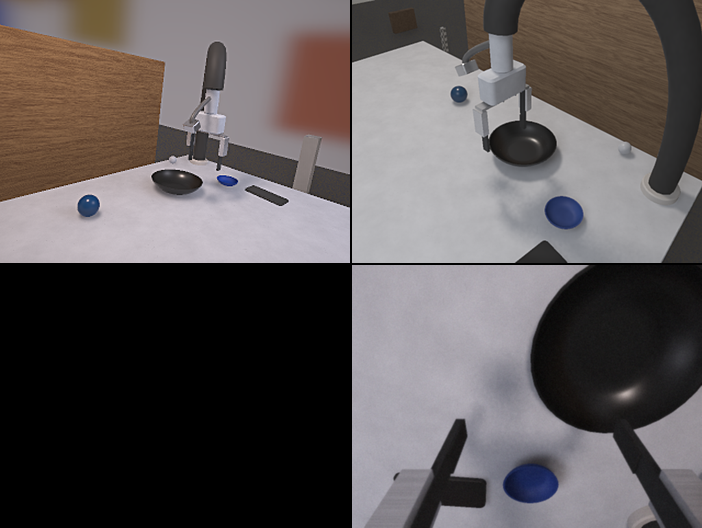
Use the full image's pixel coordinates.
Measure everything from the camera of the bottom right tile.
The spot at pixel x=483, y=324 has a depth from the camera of 23.9 centimeters.
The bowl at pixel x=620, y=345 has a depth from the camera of 24.7 centimeters.
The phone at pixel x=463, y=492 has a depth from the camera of 36.6 centimeters.
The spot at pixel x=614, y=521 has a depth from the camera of 42.5 centimeters.
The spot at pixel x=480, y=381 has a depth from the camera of 27.2 centimeters.
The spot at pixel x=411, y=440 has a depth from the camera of 32.0 centimeters.
